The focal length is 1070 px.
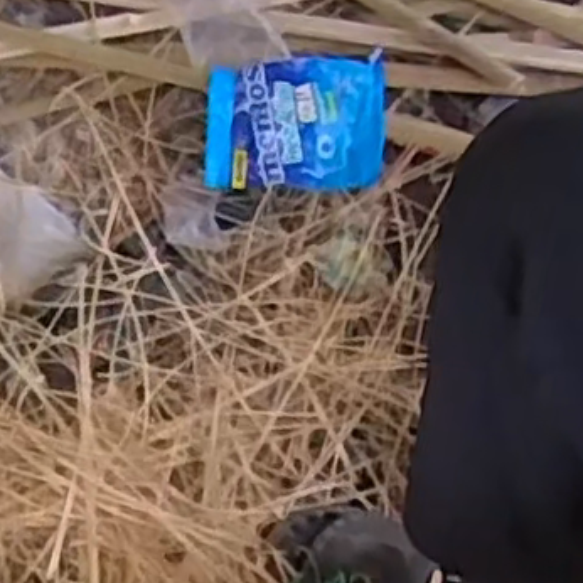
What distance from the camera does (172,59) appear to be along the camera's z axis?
1.209 metres

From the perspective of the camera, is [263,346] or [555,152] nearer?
[555,152]

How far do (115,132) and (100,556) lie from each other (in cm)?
49.5

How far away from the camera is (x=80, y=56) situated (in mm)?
1200

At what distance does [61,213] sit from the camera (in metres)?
1.096

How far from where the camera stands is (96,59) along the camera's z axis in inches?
46.82

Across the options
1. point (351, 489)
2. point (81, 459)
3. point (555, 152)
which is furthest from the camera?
point (351, 489)

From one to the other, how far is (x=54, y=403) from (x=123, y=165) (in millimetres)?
332

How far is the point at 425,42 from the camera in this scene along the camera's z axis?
1.171 metres

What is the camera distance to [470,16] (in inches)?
48.35

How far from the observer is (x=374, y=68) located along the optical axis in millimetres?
1160

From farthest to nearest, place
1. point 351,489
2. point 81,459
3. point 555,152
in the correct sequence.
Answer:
point 351,489, point 81,459, point 555,152

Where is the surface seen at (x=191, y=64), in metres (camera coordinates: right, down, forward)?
(-0.115, -0.260, 1.204)

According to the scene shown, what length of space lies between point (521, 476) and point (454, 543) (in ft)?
0.376

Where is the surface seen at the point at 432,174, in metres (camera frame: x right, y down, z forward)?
(0.145, -0.123, 1.113)

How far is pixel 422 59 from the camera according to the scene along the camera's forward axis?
1.177m

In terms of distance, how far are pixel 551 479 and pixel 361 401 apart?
13.98 inches

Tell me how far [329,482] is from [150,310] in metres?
0.219

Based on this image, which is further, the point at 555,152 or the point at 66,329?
the point at 66,329

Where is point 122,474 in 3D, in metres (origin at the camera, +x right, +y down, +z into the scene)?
(-0.136, 0.145, 0.857)

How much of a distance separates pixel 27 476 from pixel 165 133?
1.479ft

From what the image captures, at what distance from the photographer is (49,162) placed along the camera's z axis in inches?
44.75

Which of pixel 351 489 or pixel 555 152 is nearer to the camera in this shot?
pixel 555 152
